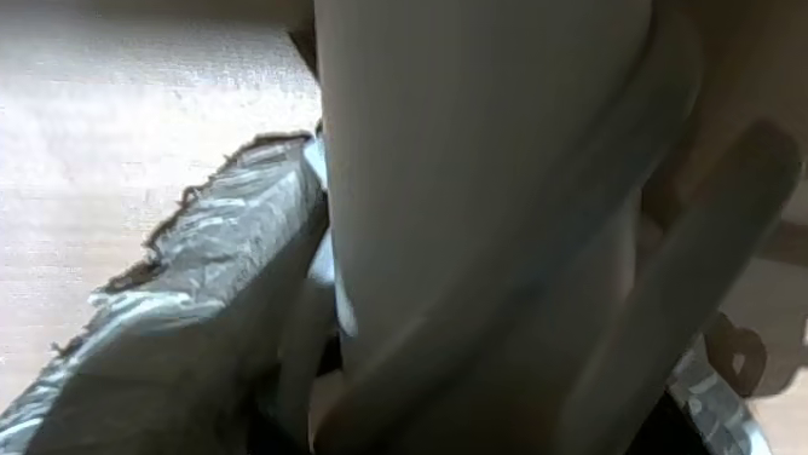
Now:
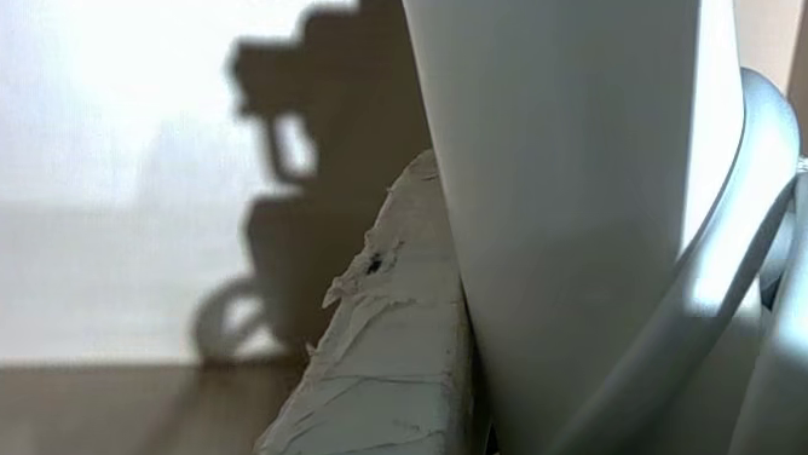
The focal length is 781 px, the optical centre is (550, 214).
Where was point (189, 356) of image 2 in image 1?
out of view
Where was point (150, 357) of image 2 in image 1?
out of view
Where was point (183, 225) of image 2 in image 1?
out of view
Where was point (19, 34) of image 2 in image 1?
out of view
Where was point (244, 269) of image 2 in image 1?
out of view
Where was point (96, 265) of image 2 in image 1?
out of view
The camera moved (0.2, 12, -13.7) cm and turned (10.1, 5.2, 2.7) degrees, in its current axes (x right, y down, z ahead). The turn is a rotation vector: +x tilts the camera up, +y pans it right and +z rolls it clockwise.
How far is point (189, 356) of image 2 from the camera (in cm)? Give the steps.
Match in image 1: out of view, so can't triangulate
Estimated depth ≈ 26.3 cm
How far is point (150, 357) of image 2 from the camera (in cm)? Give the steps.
Match in image 1: out of view, so can't triangulate
Estimated depth ≈ 25.9 cm
